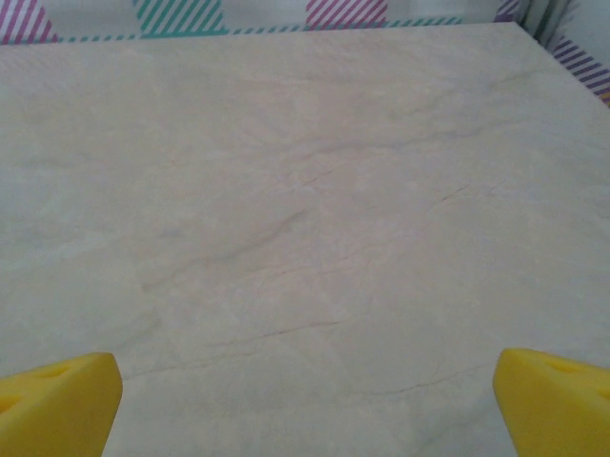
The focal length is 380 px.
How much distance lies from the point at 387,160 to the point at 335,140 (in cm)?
3.9

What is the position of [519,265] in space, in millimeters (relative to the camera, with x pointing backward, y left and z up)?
(-191, -112, -18)

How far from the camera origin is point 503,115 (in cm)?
27.7

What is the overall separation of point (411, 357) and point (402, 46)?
0.302 meters

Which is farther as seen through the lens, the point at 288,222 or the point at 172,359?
the point at 288,222

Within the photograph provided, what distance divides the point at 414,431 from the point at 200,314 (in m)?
0.103

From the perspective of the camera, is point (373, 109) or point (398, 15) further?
point (398, 15)

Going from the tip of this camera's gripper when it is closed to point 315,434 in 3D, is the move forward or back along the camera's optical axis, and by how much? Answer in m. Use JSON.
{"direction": "forward", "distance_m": 0.049}

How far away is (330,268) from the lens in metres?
0.191

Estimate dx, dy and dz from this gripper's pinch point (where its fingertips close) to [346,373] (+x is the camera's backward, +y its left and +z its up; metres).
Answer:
(-0.064, -0.018, -0.025)

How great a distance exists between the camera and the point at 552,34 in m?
0.406

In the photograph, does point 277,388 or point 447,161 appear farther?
point 447,161

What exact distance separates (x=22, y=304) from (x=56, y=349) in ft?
0.113

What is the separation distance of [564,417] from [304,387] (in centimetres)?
10.0

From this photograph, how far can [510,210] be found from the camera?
21.5cm

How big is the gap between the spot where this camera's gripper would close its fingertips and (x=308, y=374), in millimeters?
69

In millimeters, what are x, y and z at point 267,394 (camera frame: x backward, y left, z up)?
(-151, 13, -67)

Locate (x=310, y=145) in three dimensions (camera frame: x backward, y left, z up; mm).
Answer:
(-255, -7, 58)

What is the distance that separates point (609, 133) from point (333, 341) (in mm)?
254

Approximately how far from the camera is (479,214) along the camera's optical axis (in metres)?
0.213

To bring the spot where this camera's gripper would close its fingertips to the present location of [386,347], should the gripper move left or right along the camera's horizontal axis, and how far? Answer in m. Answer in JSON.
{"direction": "right", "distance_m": 0.036}

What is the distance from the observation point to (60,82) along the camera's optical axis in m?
0.314

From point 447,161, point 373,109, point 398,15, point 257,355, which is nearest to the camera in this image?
point 257,355

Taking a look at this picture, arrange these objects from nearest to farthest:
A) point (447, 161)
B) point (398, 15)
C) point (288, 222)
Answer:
1. point (288, 222)
2. point (447, 161)
3. point (398, 15)

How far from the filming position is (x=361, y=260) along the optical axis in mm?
193

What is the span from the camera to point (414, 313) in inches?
6.85

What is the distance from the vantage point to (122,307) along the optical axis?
0.177 m
